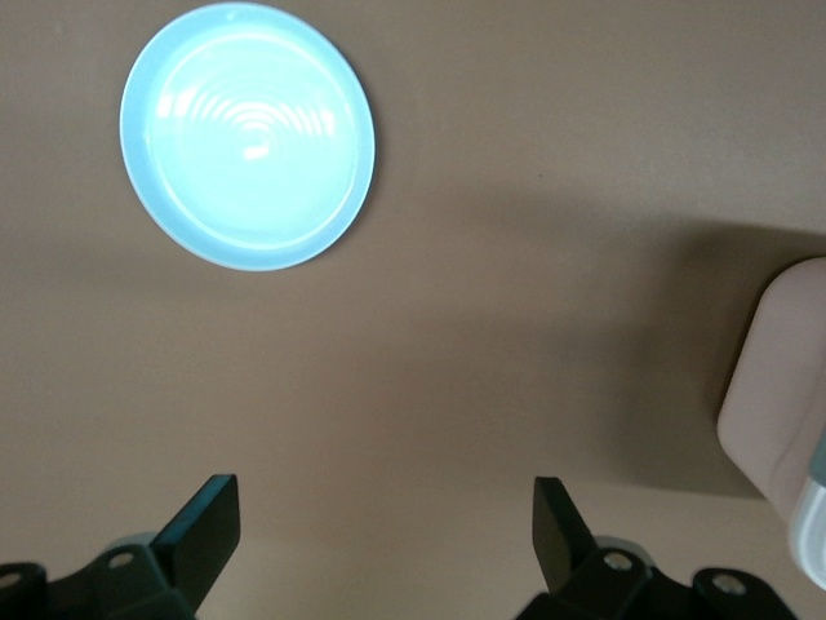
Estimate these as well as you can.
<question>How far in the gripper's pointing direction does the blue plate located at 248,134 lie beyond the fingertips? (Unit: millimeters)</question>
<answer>Around 228 mm to go.</answer>
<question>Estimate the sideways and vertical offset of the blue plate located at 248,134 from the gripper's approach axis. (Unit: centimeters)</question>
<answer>Shift 11.7 cm to the left and 17.9 cm up.</answer>
